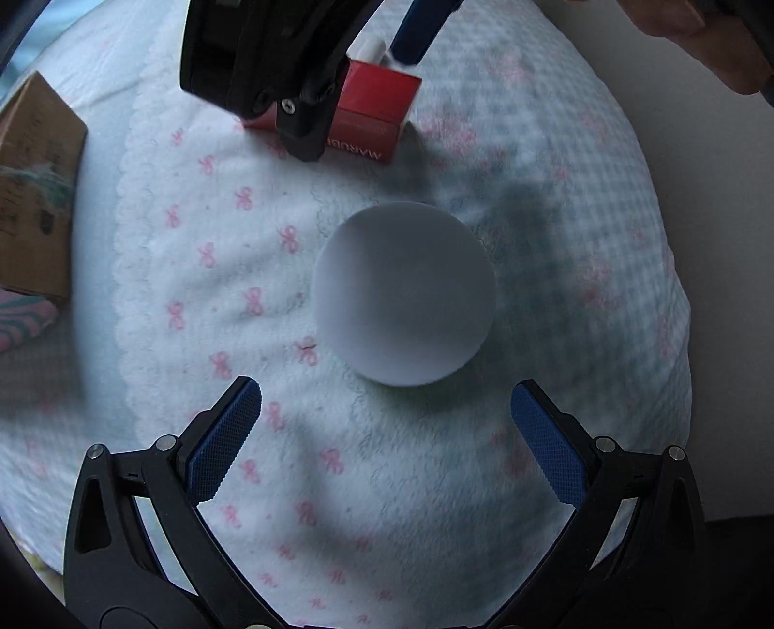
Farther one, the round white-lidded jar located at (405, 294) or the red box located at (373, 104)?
Looks like the red box.
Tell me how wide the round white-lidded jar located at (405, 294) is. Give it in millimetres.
About 64 mm across.
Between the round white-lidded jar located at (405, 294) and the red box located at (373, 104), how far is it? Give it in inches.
Around 3.7 in, point to point.
